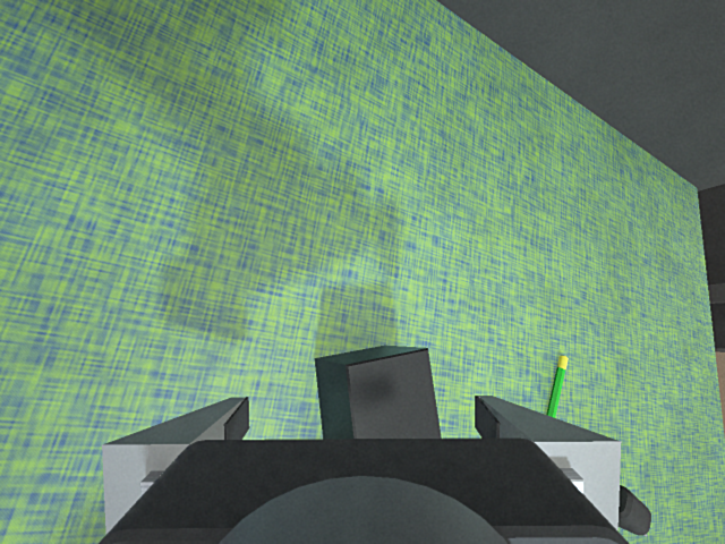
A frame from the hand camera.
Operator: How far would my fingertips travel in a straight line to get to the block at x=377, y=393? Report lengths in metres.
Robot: 0.024
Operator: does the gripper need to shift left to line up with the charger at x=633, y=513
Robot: Nope
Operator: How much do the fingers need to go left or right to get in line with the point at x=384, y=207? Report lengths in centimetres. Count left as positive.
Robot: -1.8
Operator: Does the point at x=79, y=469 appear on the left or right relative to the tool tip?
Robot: left
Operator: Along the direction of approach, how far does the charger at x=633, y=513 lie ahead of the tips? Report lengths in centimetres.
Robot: 11.3
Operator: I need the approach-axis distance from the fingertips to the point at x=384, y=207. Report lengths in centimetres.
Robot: 11.2
